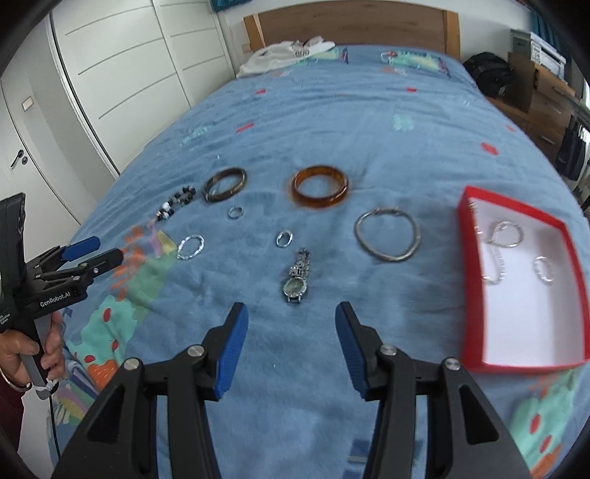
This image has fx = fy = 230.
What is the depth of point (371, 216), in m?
0.24
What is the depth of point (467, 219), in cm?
19.1
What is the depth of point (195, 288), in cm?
24.3
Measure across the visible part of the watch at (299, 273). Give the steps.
Physical size ≈ 5.6 cm
Edge pixels: (289, 302), (308, 252)
Size in pixels = √((308 − 289)² + (302 − 252)²) = 53 px
